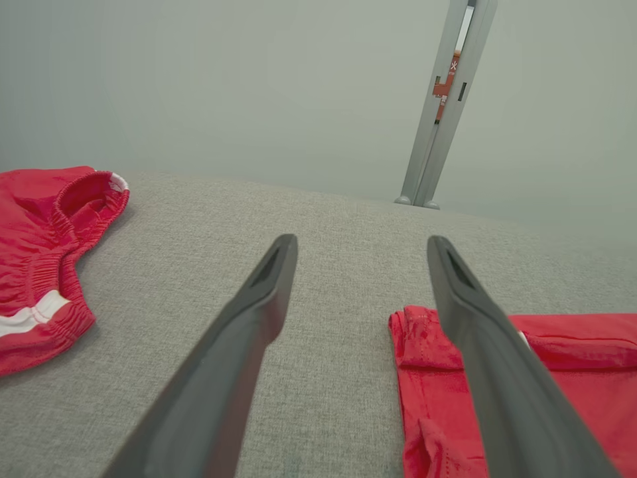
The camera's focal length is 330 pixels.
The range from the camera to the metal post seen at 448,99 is 61.4 centimetres.
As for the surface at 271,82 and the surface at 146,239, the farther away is the surface at 271,82.
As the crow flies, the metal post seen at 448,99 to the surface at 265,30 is 37.2 centimetres.
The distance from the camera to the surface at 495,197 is 71.4 centimetres.
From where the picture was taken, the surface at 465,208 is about 73.6 centimetres away.
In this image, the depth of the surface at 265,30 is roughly 58.7 centimetres.
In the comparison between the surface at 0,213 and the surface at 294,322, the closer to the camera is the surface at 294,322.
